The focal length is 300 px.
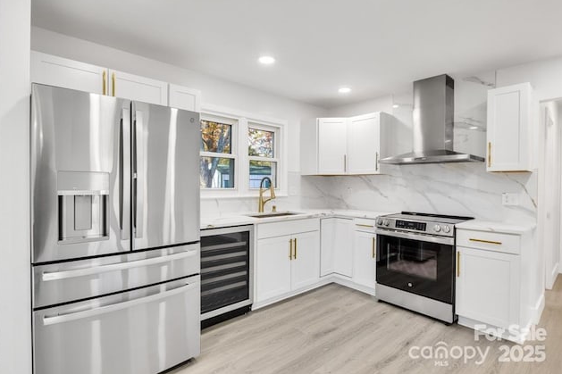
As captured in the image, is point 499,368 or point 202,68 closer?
point 499,368

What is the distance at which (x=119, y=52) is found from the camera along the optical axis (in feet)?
8.80

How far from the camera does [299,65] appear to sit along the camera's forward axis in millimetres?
3004

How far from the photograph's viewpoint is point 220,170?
11.5 feet

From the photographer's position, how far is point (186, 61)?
2.91 meters

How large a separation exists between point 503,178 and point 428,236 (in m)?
1.03

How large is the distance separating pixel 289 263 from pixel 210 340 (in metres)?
1.16

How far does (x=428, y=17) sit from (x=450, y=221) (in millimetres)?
1852

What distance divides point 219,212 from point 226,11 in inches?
81.0

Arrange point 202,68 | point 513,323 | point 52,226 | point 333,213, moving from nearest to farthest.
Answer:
point 52,226, point 513,323, point 202,68, point 333,213

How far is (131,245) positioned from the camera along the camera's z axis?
1866 mm

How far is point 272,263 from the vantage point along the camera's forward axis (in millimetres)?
3144

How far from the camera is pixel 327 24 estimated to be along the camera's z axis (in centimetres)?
222

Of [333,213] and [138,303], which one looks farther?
[333,213]

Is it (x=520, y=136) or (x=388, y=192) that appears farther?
(x=388, y=192)

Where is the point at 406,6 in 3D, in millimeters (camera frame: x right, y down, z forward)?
(844, -1209, 1978)

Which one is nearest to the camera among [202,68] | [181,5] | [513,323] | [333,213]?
[181,5]

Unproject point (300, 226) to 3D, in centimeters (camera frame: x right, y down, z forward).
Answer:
(23, 46, 343)

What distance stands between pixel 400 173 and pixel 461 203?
0.80m

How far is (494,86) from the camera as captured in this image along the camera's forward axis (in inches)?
122

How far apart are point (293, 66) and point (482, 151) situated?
7.28 feet

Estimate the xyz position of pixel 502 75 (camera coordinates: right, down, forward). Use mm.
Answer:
(2284, -1152, 3047)

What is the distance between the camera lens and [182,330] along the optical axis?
2092 millimetres
